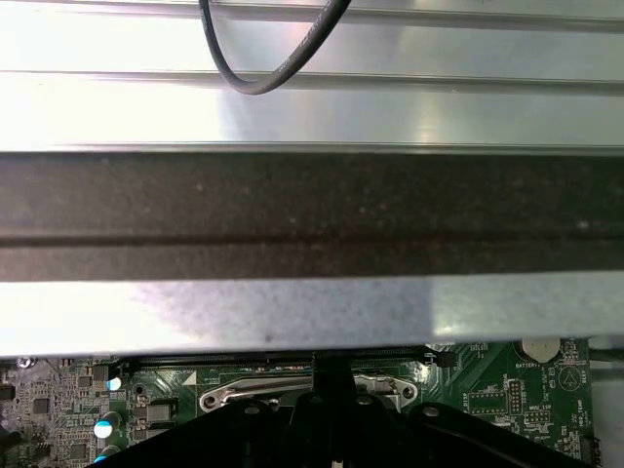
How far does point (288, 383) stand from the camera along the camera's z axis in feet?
0.604

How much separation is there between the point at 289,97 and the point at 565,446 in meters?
0.235

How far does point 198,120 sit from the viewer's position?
21.5 centimetres

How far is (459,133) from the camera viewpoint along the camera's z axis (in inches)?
9.01

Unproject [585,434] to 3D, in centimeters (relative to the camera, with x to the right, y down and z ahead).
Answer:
(14.1, 9.9, 19.5)

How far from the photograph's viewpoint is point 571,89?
0.768 feet

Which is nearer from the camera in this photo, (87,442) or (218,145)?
(87,442)

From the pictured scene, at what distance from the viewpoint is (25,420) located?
17.4cm

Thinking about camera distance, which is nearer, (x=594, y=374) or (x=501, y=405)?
(x=501, y=405)

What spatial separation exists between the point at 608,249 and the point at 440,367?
15.1cm

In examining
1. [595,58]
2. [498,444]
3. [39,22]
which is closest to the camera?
[498,444]

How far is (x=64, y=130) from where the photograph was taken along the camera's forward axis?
0.208 metres

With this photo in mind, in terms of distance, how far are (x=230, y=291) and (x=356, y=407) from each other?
0.088m

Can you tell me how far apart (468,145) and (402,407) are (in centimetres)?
15.3

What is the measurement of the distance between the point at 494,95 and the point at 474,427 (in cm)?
20.4

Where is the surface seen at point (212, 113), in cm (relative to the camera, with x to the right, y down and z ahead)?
(-5.5, -7.2, 21.6)

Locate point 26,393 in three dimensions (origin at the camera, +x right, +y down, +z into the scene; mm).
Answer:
(-130, 70, 175)

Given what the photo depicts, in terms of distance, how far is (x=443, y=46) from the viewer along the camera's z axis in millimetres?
229

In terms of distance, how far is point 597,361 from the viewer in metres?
0.216

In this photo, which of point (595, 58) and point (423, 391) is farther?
point (595, 58)

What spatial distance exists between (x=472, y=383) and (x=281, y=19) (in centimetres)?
22.4

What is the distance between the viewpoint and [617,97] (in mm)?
236

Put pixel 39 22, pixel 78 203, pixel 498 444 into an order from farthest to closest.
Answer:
pixel 39 22 > pixel 498 444 > pixel 78 203
